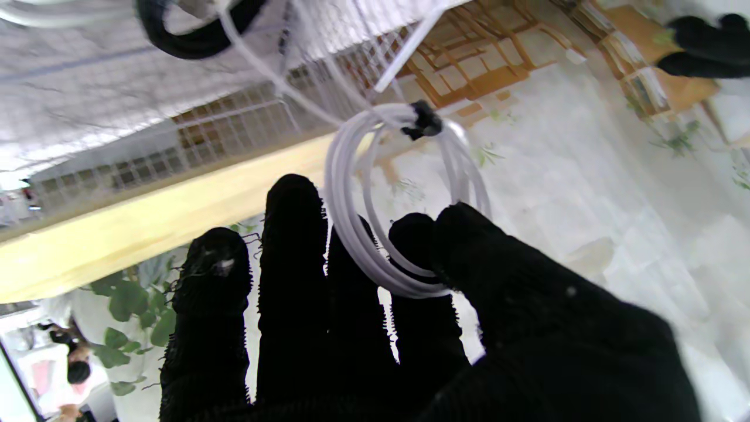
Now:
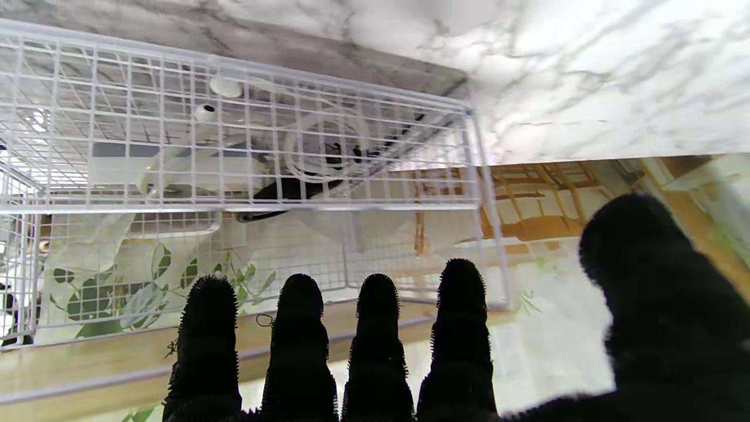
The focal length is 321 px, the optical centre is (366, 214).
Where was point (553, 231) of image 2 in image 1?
[501, 82]
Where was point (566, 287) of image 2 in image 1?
[523, 129]
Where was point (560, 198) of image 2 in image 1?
[502, 49]
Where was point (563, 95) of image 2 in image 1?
out of view
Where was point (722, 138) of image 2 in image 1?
out of view
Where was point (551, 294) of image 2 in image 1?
[510, 139]
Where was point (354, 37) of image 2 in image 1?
out of view
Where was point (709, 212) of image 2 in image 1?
[652, 17]
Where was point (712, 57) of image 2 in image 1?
out of view
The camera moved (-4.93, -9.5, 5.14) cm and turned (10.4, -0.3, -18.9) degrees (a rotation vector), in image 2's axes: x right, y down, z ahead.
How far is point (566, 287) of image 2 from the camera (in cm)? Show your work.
In image 1: (523, 129)
Lens distortion: small
With the camera's turn undone = (523, 129) rotated by (-10.4, 0.3, 18.9) degrees = (532, 242)
Disparity in y = 242 - 287 = -45 px
Pixels from centre = 242 - 214 = 28 px
Depth = (focal length × move down - pixels from centre × move ahead) / disparity = (321 × (-9.5) - 28 × 5.14) / (-45) = (-3049.5 - 143.92) / (-45) = -3193.42 / (-45) = 71.0 cm
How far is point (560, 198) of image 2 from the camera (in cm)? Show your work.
In image 1: (502, 49)
Lens distortion: small
With the camera's turn undone = (502, 49) rotated by (-10.4, 0.3, 18.9) degrees = (530, 164)
Disparity in y = 164 - 198 = -34 px
Pixels from centre = 164 - 214 = -50 px
Depth = (focal length × move down - pixels from centre × move ahead) / disparity = (321 × (-9.5) - (-50) × 5.14) / (-34) = (-3049.5 - (-257)) / (-34) = -2792.5 / (-34) = 82.1 cm
